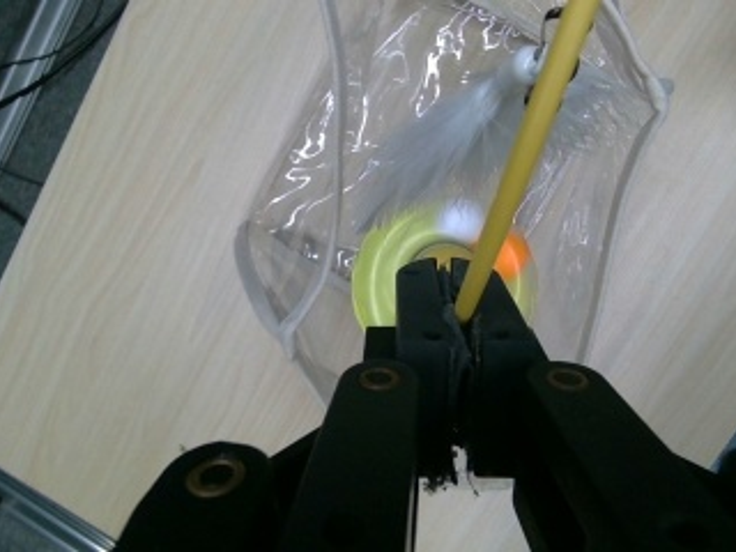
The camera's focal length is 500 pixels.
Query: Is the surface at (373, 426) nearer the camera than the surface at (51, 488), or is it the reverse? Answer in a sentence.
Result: Of the surface at (373, 426) and the surface at (51, 488), the camera is closer to the surface at (373, 426).
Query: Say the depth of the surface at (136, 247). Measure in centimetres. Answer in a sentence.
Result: From the viewpoint of this photo, the surface at (136, 247) is 44.2cm away.
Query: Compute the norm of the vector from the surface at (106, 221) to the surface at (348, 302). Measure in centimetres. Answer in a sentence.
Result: In the real scene, the surface at (106, 221) and the surface at (348, 302) are separated by 22.2cm, point to point.
